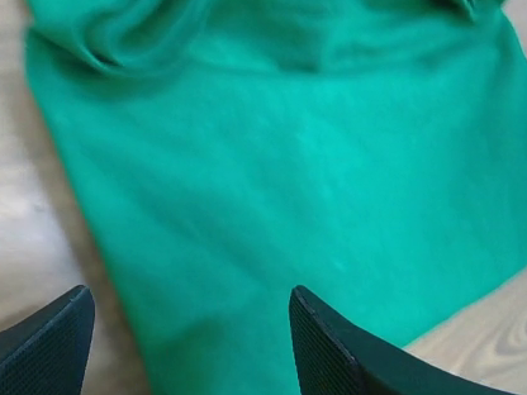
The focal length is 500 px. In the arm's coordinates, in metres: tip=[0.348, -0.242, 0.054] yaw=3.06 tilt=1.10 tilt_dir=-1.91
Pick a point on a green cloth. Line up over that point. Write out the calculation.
Green cloth: pixel (284, 108)
Where the gripper would land: (165, 300)
Offset right in the picture ≈ 0.044 m
Offset up in the picture ≈ 0.073 m
Picture right, in the arm's axes = (cos(yaw), sin(yaw)) = (cos(3.06), sin(3.06)) = (-0.997, 0.082)
Picture up, in the arm's axes = (-sin(yaw), cos(yaw)) = (-0.082, -0.997)
Move = offset right × picture right + offset up × picture up = 0.044 × (-0.997, 0.082) + 0.073 × (-0.082, -0.997) = (-0.050, -0.069) m
New position = tip + move = (0.348, -0.242) + (-0.050, -0.069) = (0.298, -0.311) m
Length of the move = √((-0.050)² + (-0.069)²) = 0.085 m
Lined up already (within 0.02 m)? 0.085 ≥ 0.02, so no
